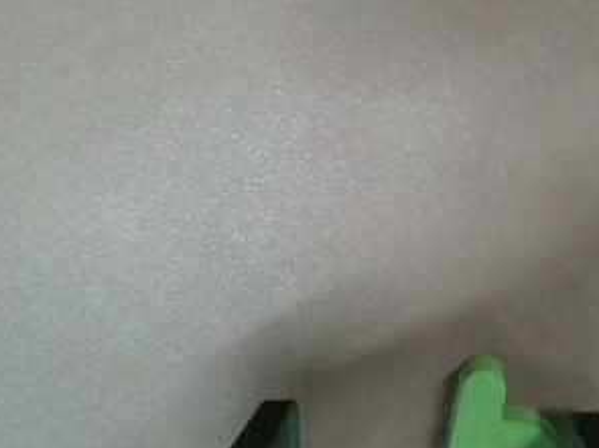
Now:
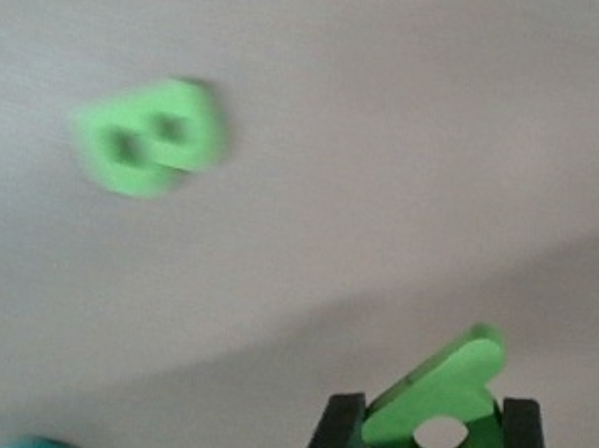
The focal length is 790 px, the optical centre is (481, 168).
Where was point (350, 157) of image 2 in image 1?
out of view
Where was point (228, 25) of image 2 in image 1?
out of view
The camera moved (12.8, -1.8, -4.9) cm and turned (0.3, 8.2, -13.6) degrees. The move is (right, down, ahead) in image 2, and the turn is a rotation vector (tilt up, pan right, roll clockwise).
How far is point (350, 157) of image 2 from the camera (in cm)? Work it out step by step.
In image 1: out of view, so can't triangulate
Estimated depth ~ 21.0 cm
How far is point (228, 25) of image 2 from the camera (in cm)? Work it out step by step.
In image 1: out of view, so can't triangulate
Estimated depth ~ 20.2 cm
